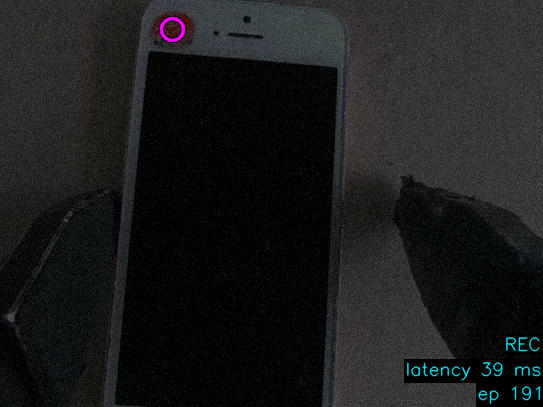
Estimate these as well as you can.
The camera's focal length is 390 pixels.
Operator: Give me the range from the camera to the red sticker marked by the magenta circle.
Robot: Approx. 10.5 centimeters.
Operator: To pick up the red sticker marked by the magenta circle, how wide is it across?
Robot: Approx. 1.2 centimeters.
